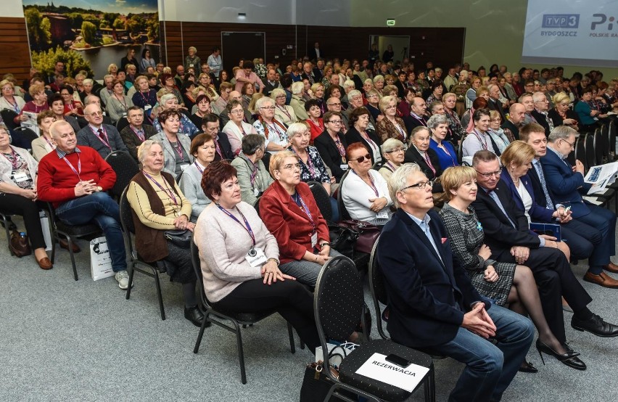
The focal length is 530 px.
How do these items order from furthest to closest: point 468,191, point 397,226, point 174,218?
point 174,218, point 468,191, point 397,226

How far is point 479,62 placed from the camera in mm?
15992

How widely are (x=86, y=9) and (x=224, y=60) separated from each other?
4078 mm

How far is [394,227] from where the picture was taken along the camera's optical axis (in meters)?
2.50

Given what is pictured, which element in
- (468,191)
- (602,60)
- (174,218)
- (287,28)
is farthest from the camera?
(287,28)

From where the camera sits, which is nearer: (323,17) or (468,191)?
(468,191)

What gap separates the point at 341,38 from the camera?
18.0m

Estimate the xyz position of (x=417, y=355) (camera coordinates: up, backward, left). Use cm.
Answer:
(-69, -237, -49)

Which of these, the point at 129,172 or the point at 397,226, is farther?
the point at 129,172

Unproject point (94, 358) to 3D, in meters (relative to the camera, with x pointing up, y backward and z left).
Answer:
(-0.94, -3.14, 1.28)

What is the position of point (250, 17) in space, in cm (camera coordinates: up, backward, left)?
(534, -1532, 170)

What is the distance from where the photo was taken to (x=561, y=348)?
3117 millimetres

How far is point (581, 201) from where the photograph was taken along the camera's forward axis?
4469 mm

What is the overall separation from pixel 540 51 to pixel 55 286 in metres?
14.2

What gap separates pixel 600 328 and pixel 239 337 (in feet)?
7.09

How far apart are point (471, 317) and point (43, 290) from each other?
3.18 m

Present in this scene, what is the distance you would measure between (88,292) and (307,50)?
571 inches

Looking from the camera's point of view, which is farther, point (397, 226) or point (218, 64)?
point (218, 64)

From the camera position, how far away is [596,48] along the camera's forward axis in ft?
43.7

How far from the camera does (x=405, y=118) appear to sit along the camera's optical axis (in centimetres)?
684

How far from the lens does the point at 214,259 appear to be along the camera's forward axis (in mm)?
2807

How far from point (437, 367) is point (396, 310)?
81cm

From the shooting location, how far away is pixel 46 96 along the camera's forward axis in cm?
734
